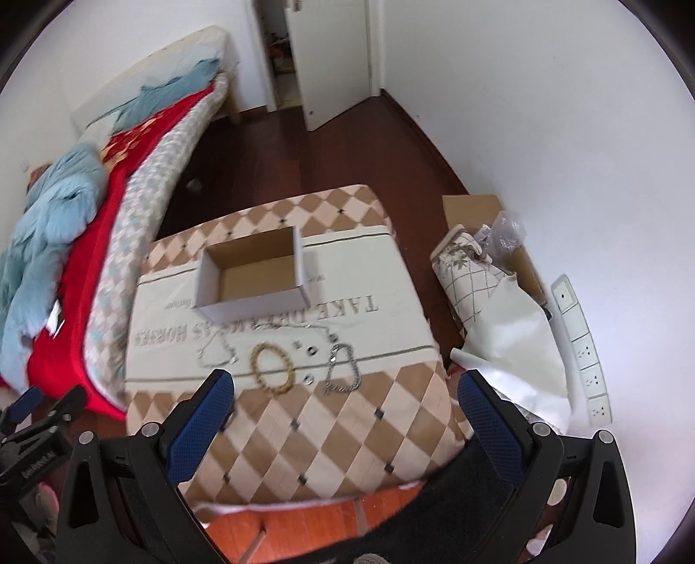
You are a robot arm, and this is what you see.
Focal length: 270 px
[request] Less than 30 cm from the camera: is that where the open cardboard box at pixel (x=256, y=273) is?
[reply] No
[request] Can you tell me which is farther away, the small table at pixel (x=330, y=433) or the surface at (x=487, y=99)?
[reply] The surface at (x=487, y=99)
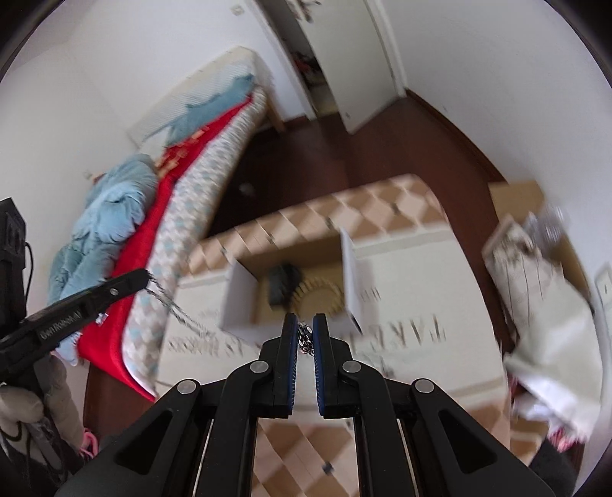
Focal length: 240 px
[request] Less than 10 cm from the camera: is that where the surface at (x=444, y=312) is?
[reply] No
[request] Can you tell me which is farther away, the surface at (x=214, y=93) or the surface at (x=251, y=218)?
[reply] The surface at (x=214, y=93)
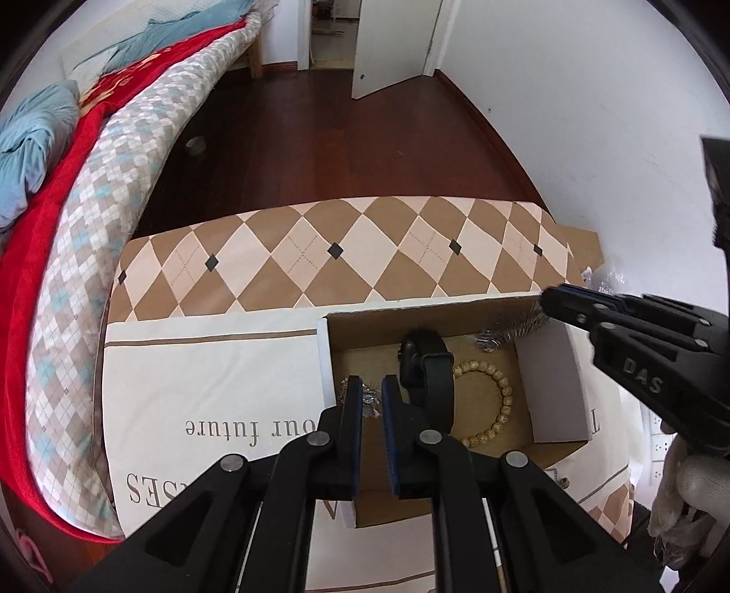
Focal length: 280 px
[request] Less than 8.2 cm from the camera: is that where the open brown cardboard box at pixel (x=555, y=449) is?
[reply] No
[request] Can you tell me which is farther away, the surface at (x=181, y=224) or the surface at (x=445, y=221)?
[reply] The surface at (x=181, y=224)
